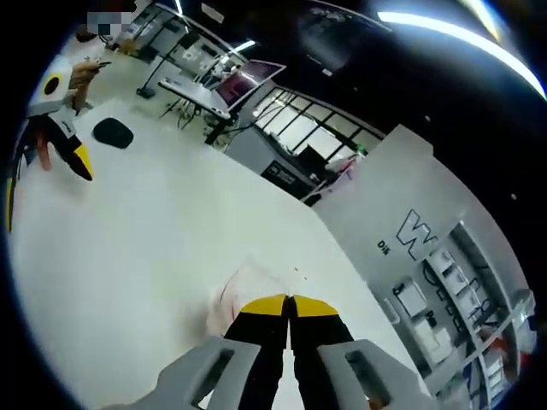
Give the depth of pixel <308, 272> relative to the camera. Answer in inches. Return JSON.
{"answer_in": 18.6}
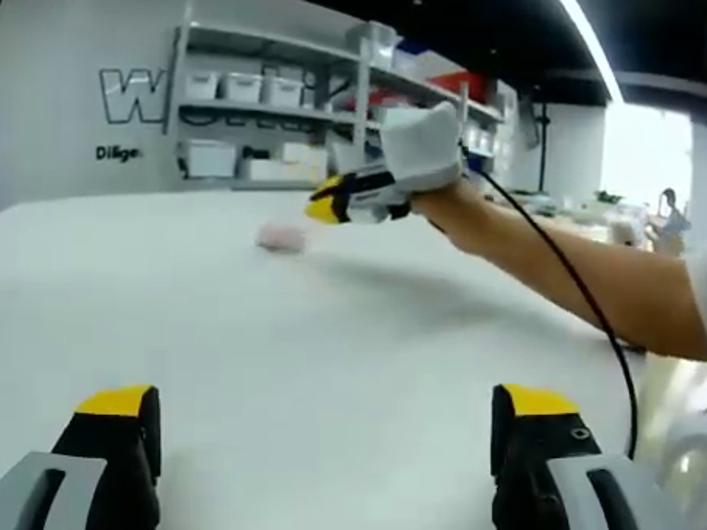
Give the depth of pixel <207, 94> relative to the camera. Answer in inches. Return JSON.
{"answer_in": 79.6}
